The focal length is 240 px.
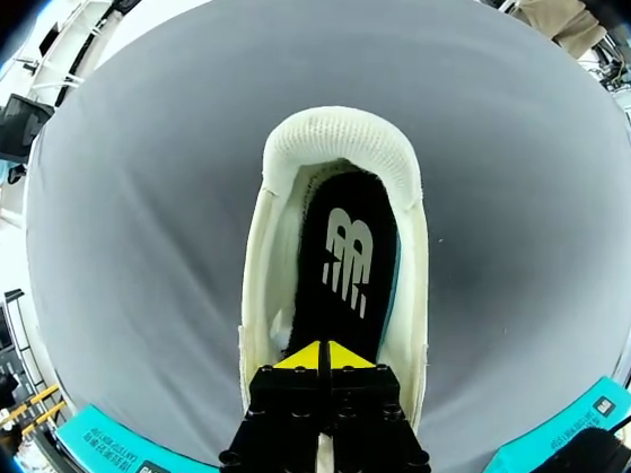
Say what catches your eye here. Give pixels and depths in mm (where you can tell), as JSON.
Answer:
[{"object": "white shoe", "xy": [340, 136]}, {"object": "black insole", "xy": [344, 259], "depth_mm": 124}]

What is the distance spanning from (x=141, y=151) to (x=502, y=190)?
0.345 meters

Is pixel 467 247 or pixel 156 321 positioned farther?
pixel 156 321

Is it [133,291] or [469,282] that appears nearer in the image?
[469,282]

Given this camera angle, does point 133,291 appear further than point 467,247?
Yes

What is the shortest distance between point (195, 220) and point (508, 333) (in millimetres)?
303

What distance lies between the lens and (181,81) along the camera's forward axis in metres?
0.182

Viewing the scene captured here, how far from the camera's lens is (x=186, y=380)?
0.188 metres

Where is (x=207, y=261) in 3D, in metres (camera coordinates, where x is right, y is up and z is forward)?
(-0.089, -0.019, 0.181)

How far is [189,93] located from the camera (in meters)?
0.181

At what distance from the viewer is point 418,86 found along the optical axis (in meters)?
0.162

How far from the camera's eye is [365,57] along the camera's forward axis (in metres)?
0.165

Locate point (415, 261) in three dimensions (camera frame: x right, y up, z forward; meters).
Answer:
(0.041, -0.010, 0.091)

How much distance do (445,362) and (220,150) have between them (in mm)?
264

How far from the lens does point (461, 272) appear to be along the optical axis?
0.162m

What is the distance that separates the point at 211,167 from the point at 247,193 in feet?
0.138

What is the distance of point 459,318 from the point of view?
163 mm

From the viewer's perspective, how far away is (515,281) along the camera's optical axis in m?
0.157
